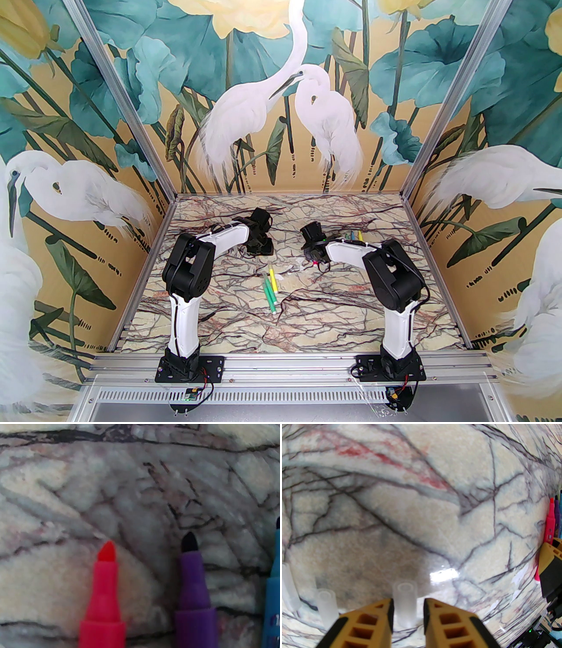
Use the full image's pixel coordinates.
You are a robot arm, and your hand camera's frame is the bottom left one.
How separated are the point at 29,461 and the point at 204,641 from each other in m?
0.094

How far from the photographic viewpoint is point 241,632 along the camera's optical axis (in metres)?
0.102

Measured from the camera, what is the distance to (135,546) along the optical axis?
0.339 feet

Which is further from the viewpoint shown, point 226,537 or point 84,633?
point 226,537

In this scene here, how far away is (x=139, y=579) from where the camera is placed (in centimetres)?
10.1

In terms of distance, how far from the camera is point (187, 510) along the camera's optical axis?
0.109 metres

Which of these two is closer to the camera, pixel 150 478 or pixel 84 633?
pixel 84 633

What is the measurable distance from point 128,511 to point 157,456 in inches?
1.05

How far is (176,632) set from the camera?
9.5 centimetres

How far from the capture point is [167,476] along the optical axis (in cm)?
11.1

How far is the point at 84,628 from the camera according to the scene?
8.4 centimetres

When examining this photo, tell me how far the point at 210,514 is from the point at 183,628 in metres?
0.046

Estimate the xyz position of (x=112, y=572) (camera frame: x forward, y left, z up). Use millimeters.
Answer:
(91, 9, -12)

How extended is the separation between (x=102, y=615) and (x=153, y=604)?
2.2 cm

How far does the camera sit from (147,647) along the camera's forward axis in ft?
0.317

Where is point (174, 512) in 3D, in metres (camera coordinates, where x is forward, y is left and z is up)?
(0.108, -0.013, 0.009)

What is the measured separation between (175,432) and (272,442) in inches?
2.05

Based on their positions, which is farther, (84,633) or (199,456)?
(199,456)

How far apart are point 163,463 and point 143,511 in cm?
2.2

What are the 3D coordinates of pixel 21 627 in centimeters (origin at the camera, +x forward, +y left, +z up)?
(9.2, 4.2, -3.3)

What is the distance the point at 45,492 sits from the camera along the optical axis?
0.338ft
